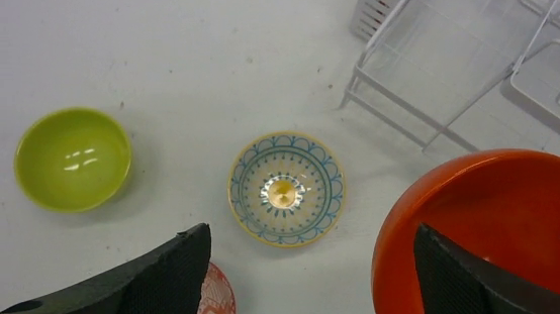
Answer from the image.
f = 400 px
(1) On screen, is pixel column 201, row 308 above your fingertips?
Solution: No.
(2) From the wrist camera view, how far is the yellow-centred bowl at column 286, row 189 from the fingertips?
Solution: Around 12.0 in to the yellow-centred bowl at column 286, row 189.
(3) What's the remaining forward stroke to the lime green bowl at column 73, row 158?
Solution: 9.1 in.
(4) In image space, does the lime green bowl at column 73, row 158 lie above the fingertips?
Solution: Yes.
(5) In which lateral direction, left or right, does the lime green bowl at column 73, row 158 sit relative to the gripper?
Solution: Should be left.
